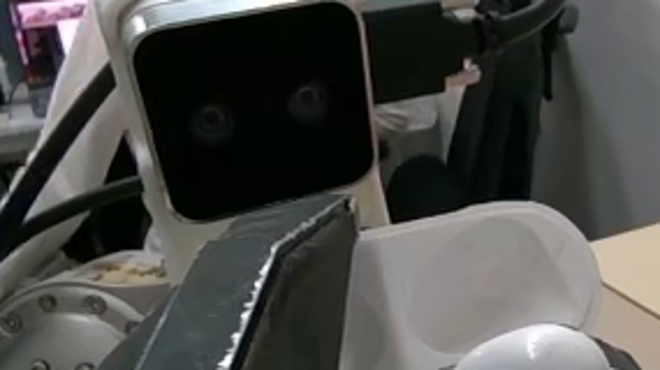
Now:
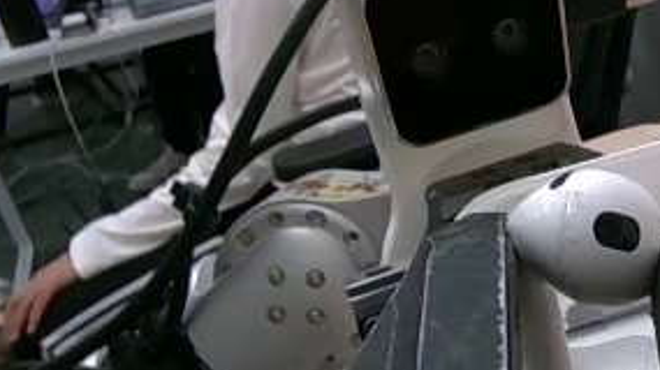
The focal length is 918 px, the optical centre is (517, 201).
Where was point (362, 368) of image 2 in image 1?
on the gripper
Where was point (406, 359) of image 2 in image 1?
on the gripper
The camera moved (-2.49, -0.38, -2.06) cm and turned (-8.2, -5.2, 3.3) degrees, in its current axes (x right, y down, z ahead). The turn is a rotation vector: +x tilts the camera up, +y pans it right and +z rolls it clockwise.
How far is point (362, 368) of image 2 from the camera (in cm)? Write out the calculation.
Match in image 1: it moves with the camera, so can't triangulate
Depth ≈ 7.0 cm
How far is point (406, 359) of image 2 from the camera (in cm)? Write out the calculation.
Match in image 1: it moves with the camera, so can't triangulate
Depth ≈ 7.0 cm
